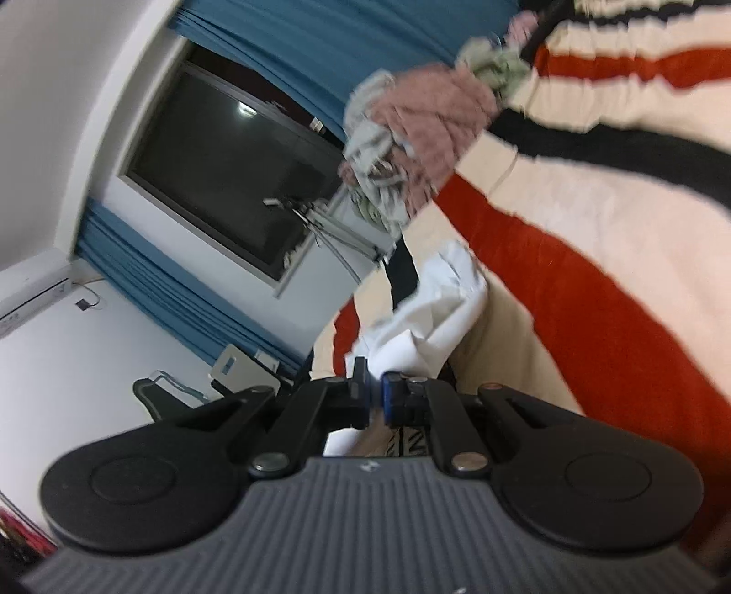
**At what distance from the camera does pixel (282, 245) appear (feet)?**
Roughly 6.9 feet.

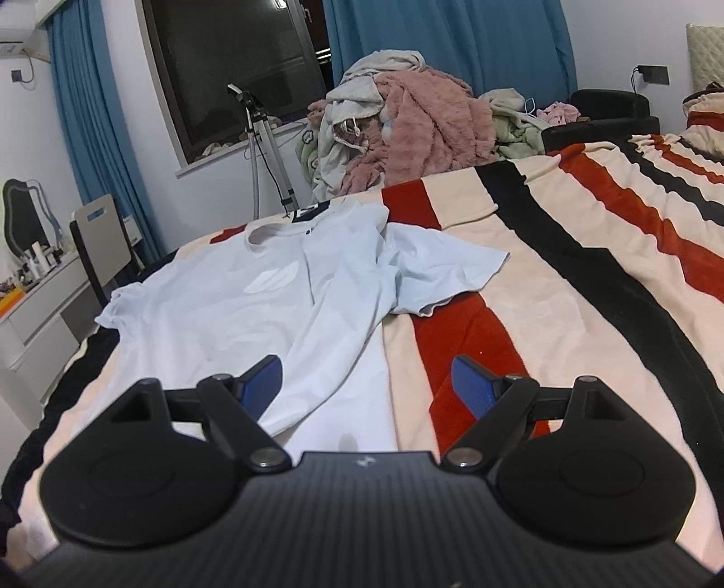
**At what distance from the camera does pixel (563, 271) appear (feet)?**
Roughly 1.2 feet.

